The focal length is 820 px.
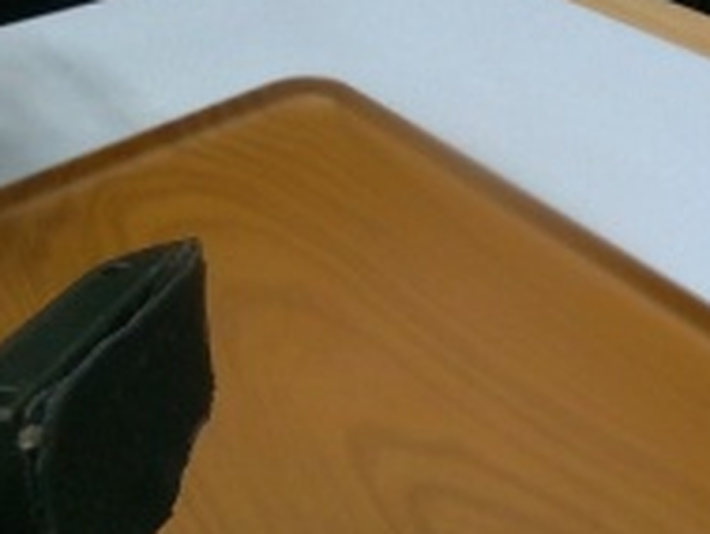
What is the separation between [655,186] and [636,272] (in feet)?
0.273

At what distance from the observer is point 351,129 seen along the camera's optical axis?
459 millimetres

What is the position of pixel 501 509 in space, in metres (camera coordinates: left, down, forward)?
(-0.050, 0.081, 0.272)

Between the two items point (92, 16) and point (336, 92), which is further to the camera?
point (92, 16)

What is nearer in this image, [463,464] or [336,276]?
[463,464]

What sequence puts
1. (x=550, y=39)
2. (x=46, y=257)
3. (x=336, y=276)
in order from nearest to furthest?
1. (x=336, y=276)
2. (x=46, y=257)
3. (x=550, y=39)

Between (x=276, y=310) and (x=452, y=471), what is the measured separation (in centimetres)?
11.0

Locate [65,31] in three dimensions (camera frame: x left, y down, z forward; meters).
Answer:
(0.193, -0.159, 0.575)

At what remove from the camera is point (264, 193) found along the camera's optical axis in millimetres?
416

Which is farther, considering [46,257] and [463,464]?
[46,257]

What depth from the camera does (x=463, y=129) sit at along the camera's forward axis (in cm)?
45.7

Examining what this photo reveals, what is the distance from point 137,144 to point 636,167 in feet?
0.867

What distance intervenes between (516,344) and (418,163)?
137 millimetres

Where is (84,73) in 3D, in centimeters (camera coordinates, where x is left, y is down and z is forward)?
(16.6, -12.1, 53.1)

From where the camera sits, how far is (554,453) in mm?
287

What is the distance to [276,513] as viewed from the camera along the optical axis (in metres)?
0.278

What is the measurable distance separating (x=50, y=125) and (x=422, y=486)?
12.58 inches

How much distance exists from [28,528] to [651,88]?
0.480 metres

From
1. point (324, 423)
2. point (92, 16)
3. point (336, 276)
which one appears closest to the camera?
point (324, 423)

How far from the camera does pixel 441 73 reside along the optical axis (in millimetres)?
506

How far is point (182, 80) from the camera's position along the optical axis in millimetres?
517

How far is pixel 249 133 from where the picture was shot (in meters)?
0.460

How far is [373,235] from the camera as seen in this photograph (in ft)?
1.268
